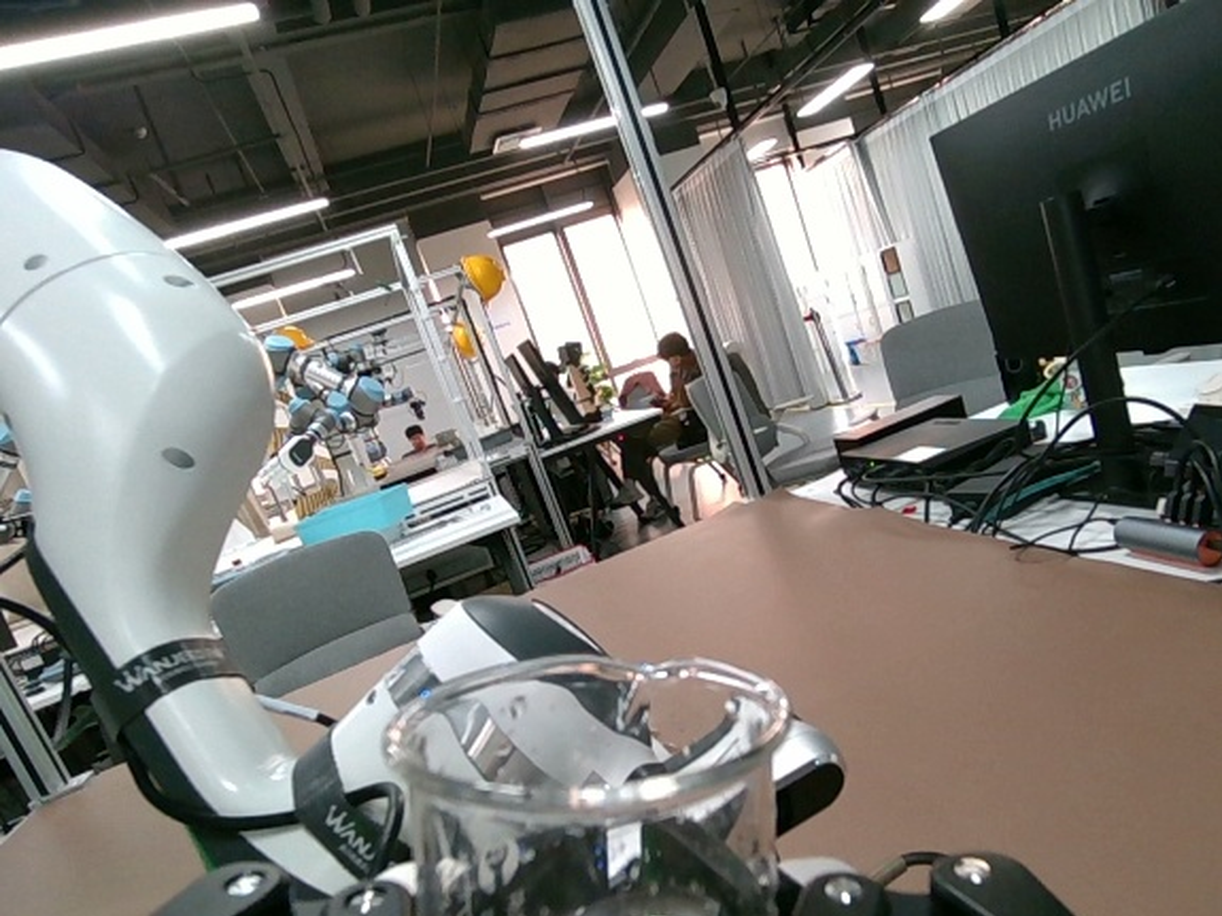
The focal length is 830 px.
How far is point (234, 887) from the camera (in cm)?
10.1
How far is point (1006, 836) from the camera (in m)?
0.45
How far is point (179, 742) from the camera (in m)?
0.33
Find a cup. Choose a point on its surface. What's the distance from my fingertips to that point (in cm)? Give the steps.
Where the fingertips would meet: pixel (630, 813), depth ≈ 16.4 cm
Cup: pixel (591, 795), depth ≈ 11.0 cm
Forward = object depth - fingertip depth = 11.0 - 16.4 = -5.4 cm
Right of the fingertips ≈ -0.2 cm
Down from the fingertips ≈ -2.2 cm
Total distance = √(forward² + right² + down²) = √((-5.4)² + (-0.2)² + (-2.2)²) = 5.8 cm
